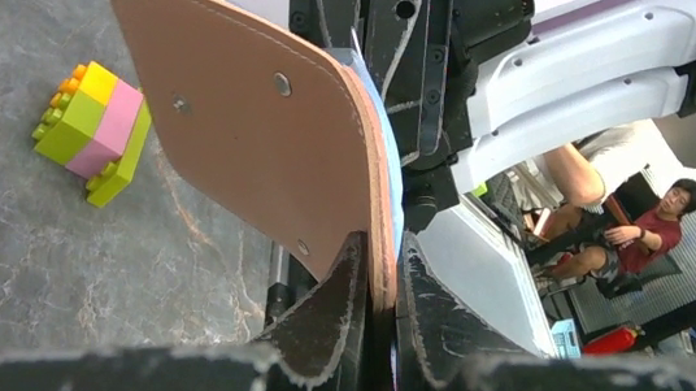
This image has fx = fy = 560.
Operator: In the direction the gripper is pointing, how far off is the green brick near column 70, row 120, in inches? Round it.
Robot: To be level with the green brick near column 70, row 120, the gripper must still advance 6 inches.
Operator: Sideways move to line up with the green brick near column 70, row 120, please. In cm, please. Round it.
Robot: Measured left/right from the fingertips, the green brick near column 70, row 120 sits 18 centimeters to the left.
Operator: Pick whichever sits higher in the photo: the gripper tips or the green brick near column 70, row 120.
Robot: The green brick near column 70, row 120 is higher in the photo.
